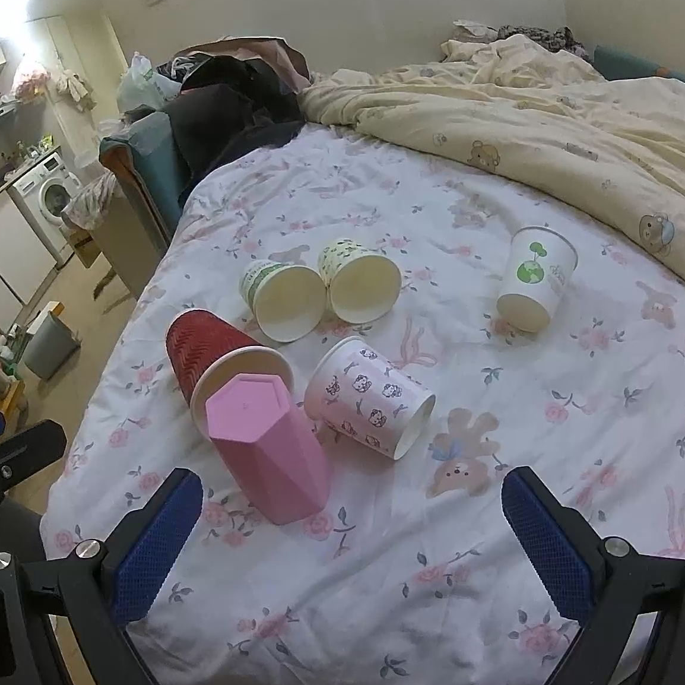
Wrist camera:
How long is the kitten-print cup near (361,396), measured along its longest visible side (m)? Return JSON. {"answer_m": 0.087}
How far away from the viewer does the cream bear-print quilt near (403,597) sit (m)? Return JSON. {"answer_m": 0.182}
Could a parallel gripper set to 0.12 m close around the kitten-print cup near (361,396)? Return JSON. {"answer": true}
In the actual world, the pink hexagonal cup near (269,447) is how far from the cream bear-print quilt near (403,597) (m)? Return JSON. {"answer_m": 0.119}
